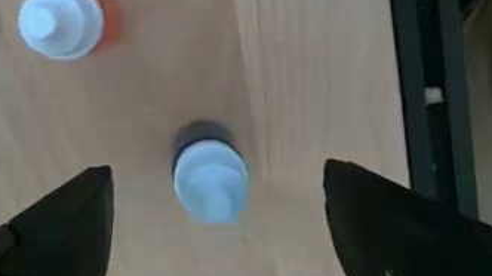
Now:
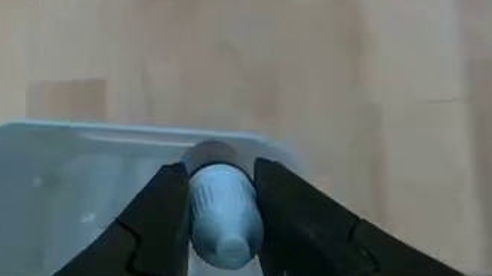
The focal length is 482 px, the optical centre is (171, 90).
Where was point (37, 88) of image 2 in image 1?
out of view
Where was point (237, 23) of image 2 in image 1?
out of view
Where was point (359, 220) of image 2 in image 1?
on the gripper
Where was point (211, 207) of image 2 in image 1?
moved
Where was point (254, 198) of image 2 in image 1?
on the gripper
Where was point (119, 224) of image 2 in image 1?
on the gripper
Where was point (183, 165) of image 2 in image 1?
on the gripper
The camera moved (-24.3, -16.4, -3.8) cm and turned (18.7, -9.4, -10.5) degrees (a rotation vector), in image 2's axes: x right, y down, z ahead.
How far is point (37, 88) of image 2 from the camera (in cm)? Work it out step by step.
Same point in image 1: out of view, so can't triangulate
Depth ≈ 26.5 cm
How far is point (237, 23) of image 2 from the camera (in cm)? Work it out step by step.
Same point in image 1: out of view, so can't triangulate
Depth ≈ 25.2 cm
